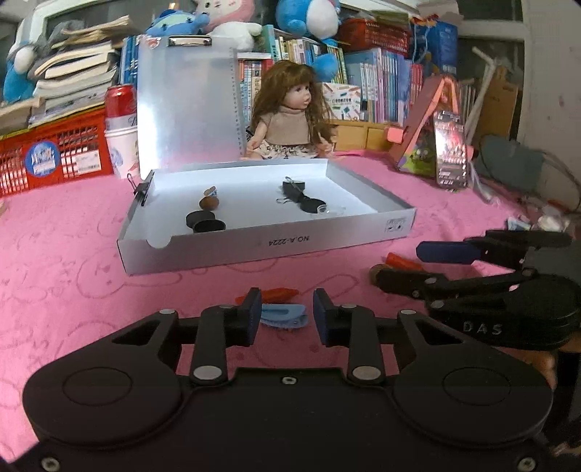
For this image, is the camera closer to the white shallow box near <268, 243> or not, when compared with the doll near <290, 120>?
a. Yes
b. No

a.

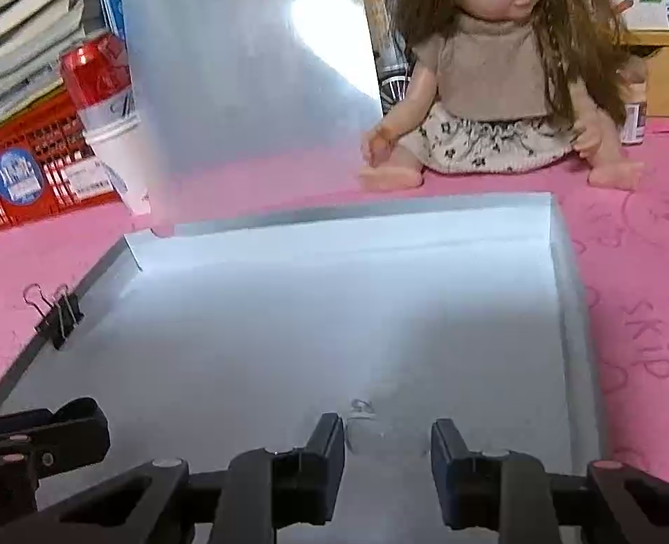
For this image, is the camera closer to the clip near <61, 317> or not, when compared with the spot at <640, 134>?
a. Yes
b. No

a.

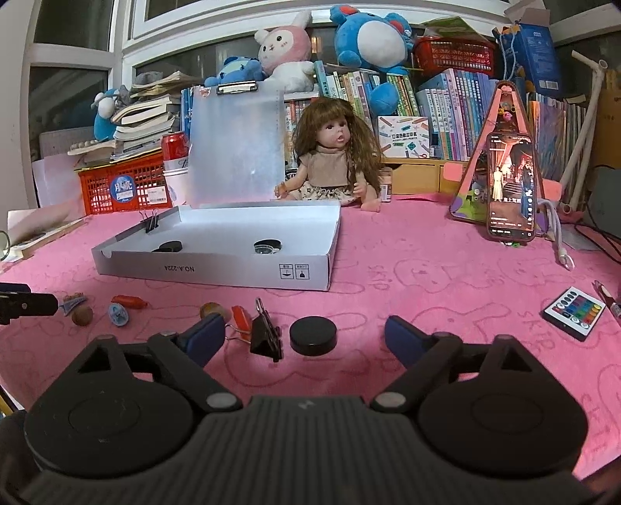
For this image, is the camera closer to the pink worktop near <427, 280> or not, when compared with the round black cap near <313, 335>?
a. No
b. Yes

a.

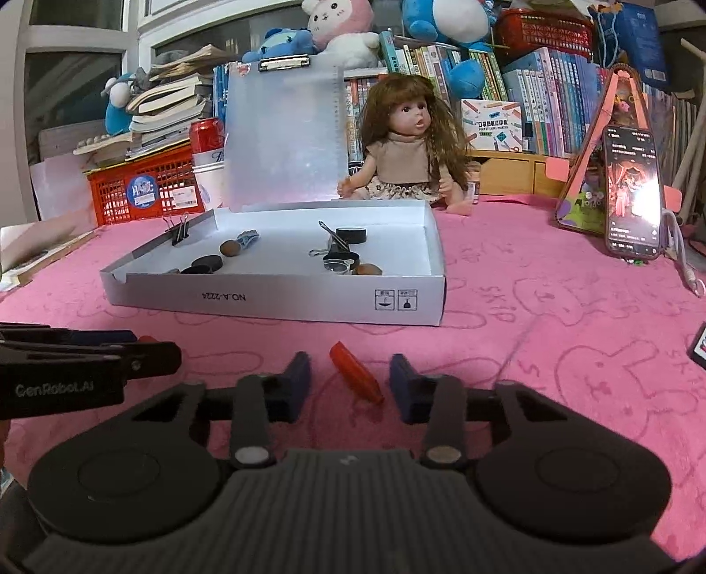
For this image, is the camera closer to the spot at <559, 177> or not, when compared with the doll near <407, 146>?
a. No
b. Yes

b.

